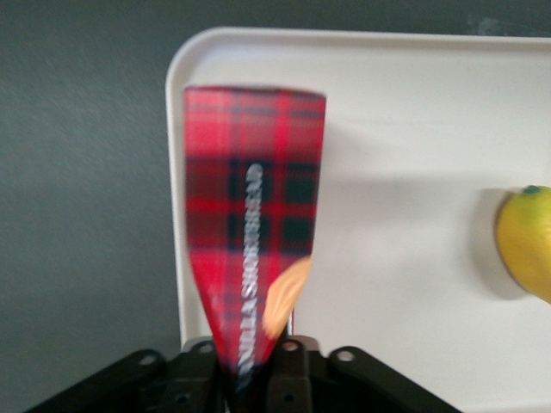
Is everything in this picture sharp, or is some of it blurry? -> Some is blurry, especially the gripped item
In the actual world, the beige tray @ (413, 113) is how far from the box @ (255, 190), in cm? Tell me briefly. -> About 15.9 centimetres apart.
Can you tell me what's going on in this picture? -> A black gripper holds a red plaid package with pale lettering over a whitish tray on a dark grey surface, with a yellow lemon-like fruit at the right edge.
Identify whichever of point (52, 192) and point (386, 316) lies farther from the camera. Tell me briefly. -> Point (386, 316) is the more distant one.
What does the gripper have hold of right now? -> A red and black plaid package
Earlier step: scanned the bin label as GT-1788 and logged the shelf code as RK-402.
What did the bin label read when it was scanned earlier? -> The bin label read GT-1788.
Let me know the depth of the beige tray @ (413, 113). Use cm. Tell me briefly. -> About 20.9 centimetres from the camera.
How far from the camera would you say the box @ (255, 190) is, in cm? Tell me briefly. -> It's about 9.2 centimetres away.
